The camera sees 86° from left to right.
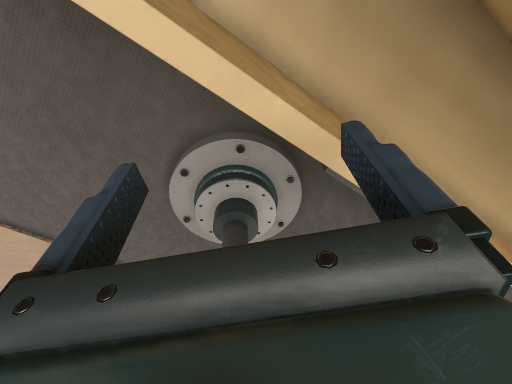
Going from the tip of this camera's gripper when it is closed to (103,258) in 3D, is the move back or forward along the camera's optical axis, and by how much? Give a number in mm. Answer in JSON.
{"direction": "back", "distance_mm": 41}

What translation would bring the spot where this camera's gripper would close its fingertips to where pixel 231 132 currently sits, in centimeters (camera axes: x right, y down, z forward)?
(-5.4, -13.6, 56.3)

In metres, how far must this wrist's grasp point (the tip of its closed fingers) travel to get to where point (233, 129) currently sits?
0.584

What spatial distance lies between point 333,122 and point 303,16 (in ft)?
0.452

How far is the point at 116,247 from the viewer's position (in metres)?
0.120

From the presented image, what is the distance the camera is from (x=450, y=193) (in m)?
0.505

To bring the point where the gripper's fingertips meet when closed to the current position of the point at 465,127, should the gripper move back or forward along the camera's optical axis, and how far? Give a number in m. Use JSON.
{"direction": "forward", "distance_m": 0.277}

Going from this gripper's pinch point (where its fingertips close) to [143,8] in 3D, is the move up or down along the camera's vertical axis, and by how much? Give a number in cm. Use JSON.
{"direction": "up", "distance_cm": 10.8}

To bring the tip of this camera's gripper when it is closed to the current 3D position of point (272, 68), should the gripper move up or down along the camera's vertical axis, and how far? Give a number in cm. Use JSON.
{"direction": "up", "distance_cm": 13.1}

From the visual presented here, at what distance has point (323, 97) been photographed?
39.1 centimetres

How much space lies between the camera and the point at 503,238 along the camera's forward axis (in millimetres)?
583

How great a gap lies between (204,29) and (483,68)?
382 mm

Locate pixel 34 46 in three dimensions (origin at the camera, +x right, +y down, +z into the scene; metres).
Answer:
(-0.472, -0.310, 0.586)

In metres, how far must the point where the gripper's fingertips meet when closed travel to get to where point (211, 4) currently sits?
0.267

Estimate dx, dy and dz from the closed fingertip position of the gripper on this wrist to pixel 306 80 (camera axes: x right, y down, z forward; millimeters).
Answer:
(79, -134, 225)

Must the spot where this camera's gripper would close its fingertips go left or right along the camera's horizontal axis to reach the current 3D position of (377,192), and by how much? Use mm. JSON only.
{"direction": "right", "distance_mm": 56}

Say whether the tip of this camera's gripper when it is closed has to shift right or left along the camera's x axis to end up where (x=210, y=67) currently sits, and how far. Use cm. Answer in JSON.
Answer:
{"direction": "left", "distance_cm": 2.6}

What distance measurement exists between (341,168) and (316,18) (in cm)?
19.7

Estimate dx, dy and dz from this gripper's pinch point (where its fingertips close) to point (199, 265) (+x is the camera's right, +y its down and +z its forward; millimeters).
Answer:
(-4, 36, -87)

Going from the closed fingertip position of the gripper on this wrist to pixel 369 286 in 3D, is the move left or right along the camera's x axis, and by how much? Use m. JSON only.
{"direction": "right", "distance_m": 0.031}
